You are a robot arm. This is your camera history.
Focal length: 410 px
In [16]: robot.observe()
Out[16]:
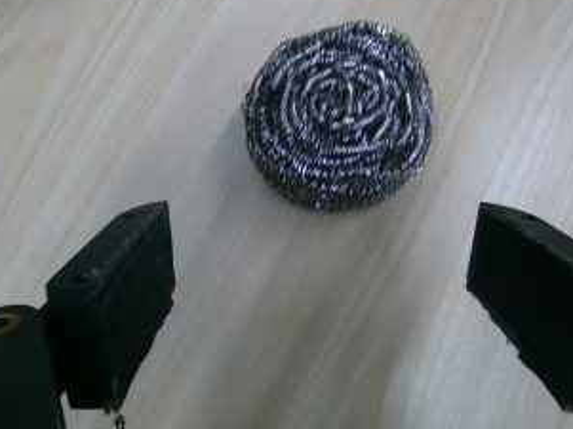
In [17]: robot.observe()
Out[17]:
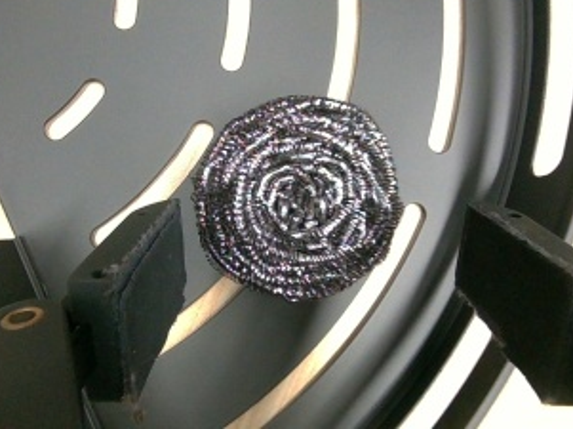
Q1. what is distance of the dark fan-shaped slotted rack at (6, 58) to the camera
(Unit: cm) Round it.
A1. 14 cm

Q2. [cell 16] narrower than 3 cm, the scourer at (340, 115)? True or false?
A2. false

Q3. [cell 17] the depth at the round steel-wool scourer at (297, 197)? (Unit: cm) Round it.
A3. 11 cm

